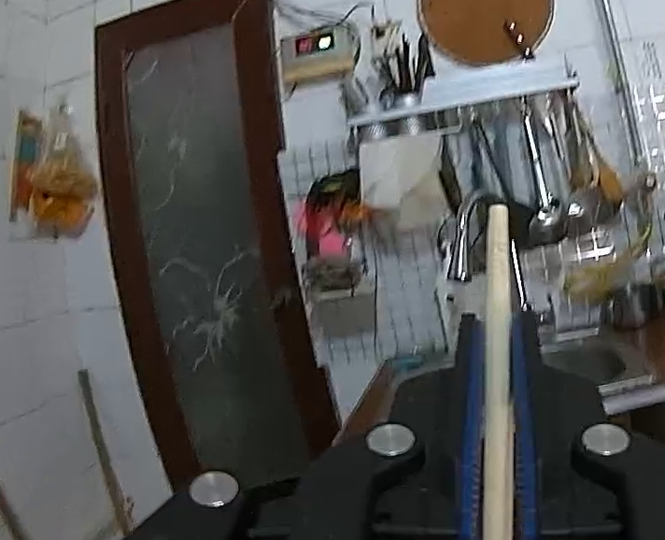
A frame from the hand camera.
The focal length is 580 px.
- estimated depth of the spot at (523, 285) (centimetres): 137.5
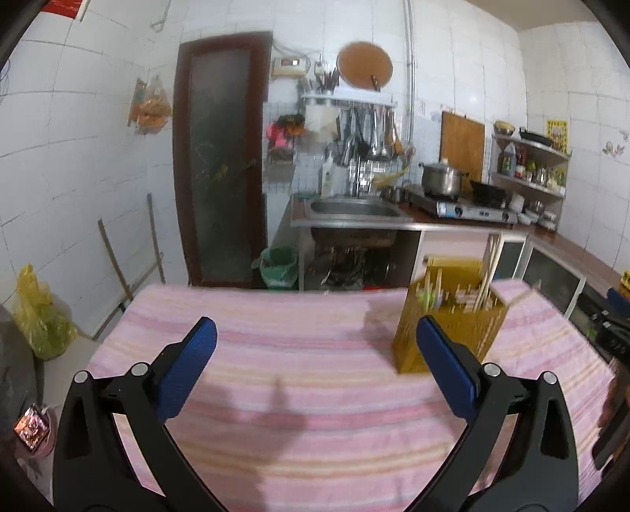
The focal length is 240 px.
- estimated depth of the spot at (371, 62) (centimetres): 119.7
